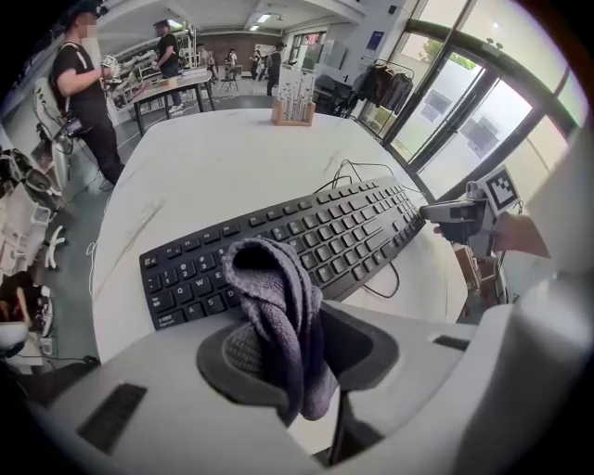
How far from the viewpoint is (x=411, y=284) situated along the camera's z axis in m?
0.177

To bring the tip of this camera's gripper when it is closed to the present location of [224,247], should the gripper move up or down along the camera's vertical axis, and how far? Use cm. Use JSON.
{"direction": "up", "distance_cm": 4.2}

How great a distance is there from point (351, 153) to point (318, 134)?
0.308 feet

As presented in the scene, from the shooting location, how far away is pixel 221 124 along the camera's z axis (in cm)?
25.1

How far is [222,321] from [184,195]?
180 mm

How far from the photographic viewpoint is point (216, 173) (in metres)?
0.187

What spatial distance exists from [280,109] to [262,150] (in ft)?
0.479

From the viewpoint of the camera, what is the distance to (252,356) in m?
0.066

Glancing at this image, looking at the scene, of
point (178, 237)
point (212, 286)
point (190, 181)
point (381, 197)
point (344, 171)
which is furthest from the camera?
point (344, 171)

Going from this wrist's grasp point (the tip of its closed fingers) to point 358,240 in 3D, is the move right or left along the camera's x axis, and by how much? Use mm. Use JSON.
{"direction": "right", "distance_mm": 71}

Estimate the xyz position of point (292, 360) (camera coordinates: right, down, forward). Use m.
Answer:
(-0.001, 0.075, 0.066)

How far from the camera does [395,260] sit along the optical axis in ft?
0.617

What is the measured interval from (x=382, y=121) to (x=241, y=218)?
354.9 centimetres

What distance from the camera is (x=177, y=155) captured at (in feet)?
0.620

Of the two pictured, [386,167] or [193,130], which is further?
[386,167]

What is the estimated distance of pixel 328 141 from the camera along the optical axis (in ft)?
0.982

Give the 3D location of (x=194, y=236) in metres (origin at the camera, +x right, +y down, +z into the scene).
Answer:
(-0.100, 0.001, 0.123)

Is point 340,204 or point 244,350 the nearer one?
point 244,350

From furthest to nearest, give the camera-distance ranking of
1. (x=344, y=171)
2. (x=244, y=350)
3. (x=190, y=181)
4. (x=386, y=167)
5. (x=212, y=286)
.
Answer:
(x=386, y=167)
(x=344, y=171)
(x=190, y=181)
(x=212, y=286)
(x=244, y=350)

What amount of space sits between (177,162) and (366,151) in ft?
1.430

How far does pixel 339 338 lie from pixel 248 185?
0.202 meters

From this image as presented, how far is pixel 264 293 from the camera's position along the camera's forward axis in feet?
0.233

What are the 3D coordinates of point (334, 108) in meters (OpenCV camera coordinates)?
(0.862, -2.735, 2.329)

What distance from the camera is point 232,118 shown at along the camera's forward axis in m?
0.273

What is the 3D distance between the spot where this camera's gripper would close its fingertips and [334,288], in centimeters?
4.0

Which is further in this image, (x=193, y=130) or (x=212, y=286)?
(x=193, y=130)

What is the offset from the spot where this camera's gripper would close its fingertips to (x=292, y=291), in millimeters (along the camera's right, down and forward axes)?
(-9, -21, -33)
